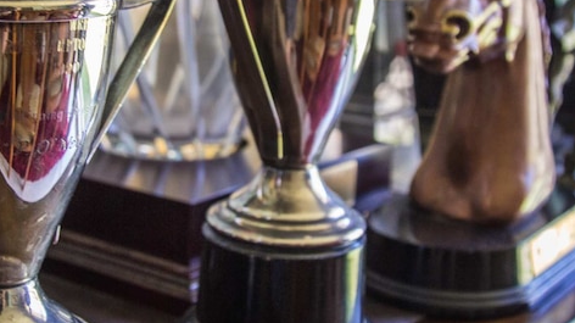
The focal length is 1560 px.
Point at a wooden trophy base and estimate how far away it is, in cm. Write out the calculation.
Location: (171, 212)
Edge pixels: (46, 259), (392, 149)
Apparent size = sqrt((392 - 46)^2 + (259 - 149)^2) = 363 px
Actual size ≈ 17.8 cm
Distance from the camera = focal length * actual size / apparent size = 1560 * 17.8 / 363 = 76.5 cm
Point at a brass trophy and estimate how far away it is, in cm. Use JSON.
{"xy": [291, 112], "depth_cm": 65.4}
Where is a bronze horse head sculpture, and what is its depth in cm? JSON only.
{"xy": [486, 70], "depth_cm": 78.3}
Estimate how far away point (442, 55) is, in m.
0.720
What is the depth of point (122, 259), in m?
0.762
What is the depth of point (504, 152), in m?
0.780
